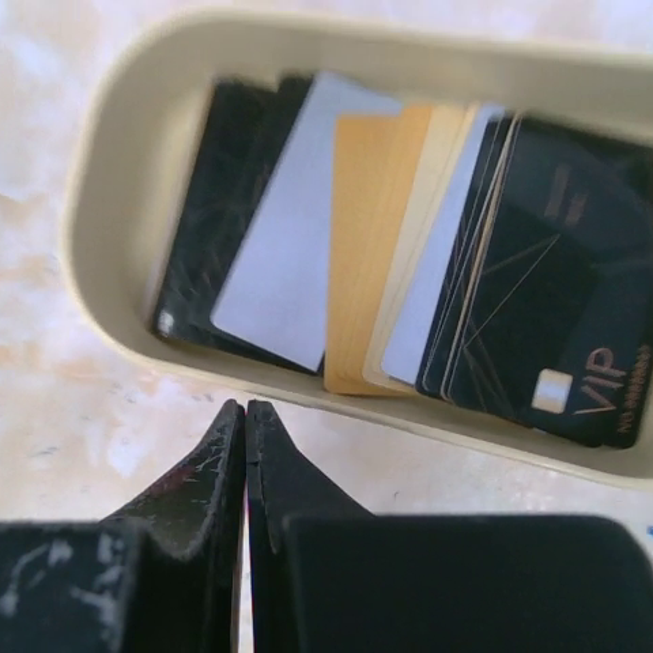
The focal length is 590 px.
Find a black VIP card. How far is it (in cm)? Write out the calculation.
Location: (572, 278)
Edge pixels: (528, 425), (602, 138)
Apparent size = √((602 − 528)² + (425 − 138)²) = 296 px
Actual size ≈ 8.3 cm
Depth = focal length × actual size / apparent size = 590 × 8.3 / 296 = 16.5 cm
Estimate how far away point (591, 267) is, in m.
0.164
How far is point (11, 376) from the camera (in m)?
0.217
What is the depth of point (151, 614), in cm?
3.9
